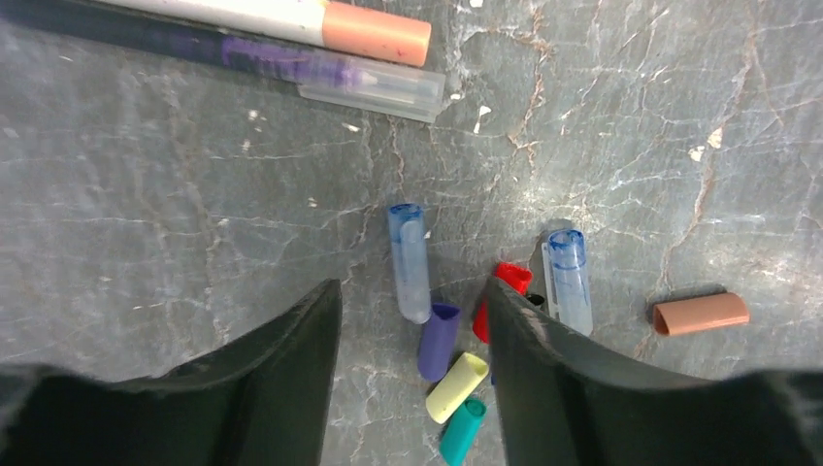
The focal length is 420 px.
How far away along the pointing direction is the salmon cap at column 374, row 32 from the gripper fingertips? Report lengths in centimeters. Roughly 4.0 cm
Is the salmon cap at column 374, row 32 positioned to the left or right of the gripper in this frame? Left
